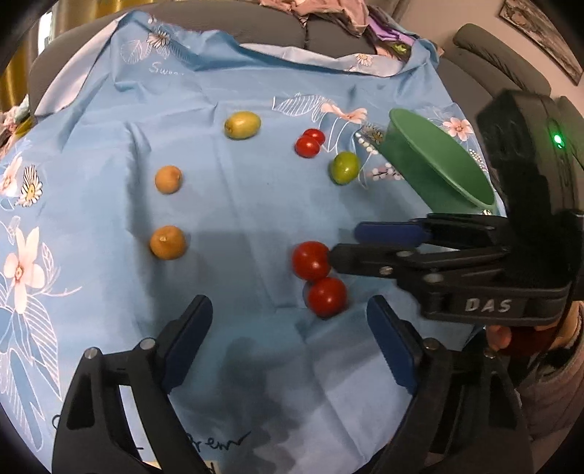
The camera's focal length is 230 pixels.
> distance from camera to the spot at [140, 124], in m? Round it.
0.19
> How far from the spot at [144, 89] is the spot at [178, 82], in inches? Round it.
3
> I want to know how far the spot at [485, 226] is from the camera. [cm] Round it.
11
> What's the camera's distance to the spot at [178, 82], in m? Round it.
0.25
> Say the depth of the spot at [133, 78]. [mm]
264
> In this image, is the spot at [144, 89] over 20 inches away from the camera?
no
